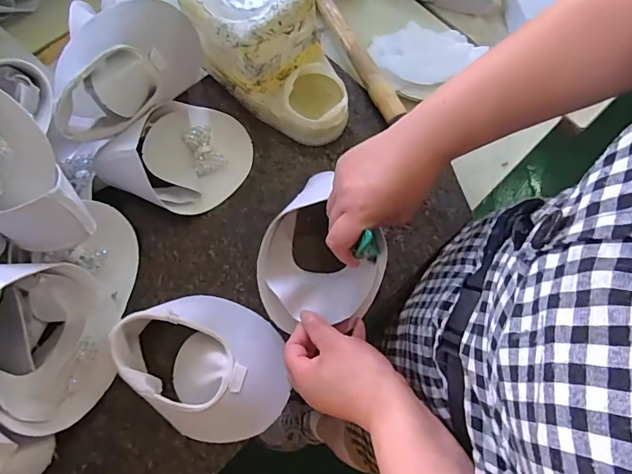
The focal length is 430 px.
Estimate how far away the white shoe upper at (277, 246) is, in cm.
43.1
